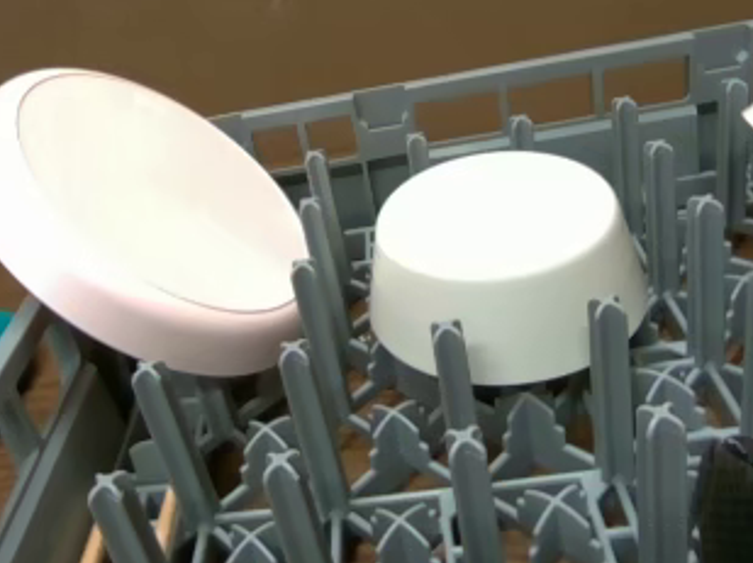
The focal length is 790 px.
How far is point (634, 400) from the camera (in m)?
0.316
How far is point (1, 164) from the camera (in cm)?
30.9
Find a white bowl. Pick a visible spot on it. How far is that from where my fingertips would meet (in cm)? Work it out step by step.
Where the fingertips would meet: at (322, 477), depth ~ 9.5 cm
White bowl: at (503, 235), depth ~ 30.9 cm
Forward = object depth - fingertip depth = 30.9 - 9.5 = 21.4 cm
Right of the fingertips ~ 7.0 cm
Down from the fingertips ~ -1.6 cm
Total distance = sqrt(forward**2 + right**2 + down**2) = sqrt(21.4**2 + 7.0**2 + (-1.6)**2) = 22.6 cm
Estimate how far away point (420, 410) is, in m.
0.327
